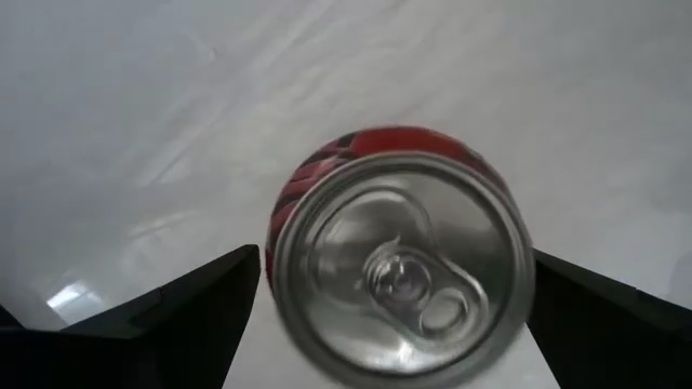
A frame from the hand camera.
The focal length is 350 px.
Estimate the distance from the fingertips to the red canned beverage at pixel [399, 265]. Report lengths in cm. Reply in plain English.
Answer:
Straight-line range from the fingertips to the red canned beverage at pixel [399, 265]: 3.0 cm.
